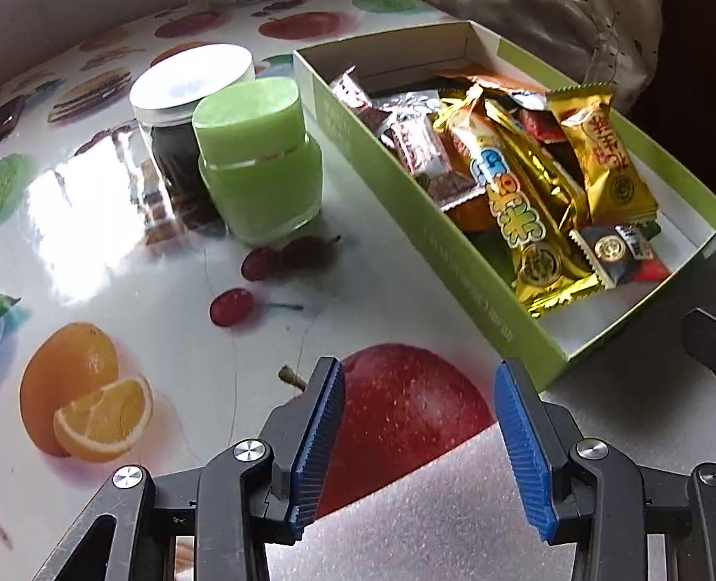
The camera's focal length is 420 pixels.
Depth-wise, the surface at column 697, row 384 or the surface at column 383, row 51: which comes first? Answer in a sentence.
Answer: Between the surface at column 697, row 384 and the surface at column 383, row 51, the lens is nearest to the surface at column 697, row 384.
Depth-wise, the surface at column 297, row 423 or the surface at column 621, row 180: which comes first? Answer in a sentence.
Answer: Between the surface at column 297, row 423 and the surface at column 621, row 180, the lens is nearest to the surface at column 297, row 423.
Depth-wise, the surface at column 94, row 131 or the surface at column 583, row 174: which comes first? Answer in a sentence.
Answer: Between the surface at column 94, row 131 and the surface at column 583, row 174, the lens is nearest to the surface at column 583, row 174.
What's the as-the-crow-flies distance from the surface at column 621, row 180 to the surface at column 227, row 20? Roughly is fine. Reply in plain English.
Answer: Straight-line distance, the surface at column 621, row 180 to the surface at column 227, row 20: 43 centimetres.
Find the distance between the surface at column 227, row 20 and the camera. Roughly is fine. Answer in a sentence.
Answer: The distance from the camera to the surface at column 227, row 20 is 39 centimetres.
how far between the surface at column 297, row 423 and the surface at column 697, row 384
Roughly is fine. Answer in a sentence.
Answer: The surface at column 697, row 384 lies at a distance from the surface at column 297, row 423 of about 17 centimetres.
